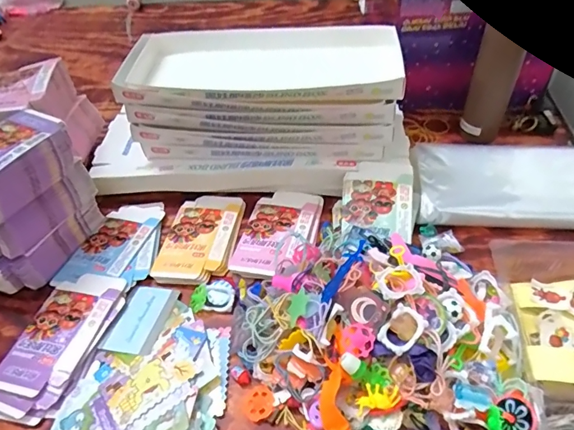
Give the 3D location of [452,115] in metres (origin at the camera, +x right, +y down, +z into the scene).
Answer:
(0.276, -0.167, 0.727)

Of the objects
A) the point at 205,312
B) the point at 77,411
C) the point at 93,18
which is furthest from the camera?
the point at 93,18

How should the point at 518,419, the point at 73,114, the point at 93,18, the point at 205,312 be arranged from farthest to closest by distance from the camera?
the point at 93,18 → the point at 73,114 → the point at 205,312 → the point at 518,419

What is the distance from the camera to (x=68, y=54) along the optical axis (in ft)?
3.306

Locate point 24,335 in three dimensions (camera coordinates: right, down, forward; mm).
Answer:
(-289, 133, 479)

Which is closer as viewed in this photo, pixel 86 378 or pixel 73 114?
pixel 86 378

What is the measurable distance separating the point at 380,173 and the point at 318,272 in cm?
18.2

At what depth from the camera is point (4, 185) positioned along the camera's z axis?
1.501ft

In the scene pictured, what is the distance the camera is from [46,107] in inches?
22.80

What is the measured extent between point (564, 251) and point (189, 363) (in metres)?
0.438

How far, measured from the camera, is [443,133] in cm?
69.9

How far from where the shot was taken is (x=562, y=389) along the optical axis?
39.5cm

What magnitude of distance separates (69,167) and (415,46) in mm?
515

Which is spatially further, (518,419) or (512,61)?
(512,61)

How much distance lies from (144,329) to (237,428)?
0.150 meters

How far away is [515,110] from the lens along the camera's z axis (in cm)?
70.6

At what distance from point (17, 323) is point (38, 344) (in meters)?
0.061

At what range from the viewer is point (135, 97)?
0.540 metres

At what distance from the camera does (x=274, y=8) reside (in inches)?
43.56

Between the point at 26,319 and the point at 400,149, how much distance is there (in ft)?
1.687

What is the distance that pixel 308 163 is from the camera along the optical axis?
596 millimetres

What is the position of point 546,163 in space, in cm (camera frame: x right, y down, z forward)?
(35.6, -7.1, 59.7)

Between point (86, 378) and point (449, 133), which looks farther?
point (449, 133)
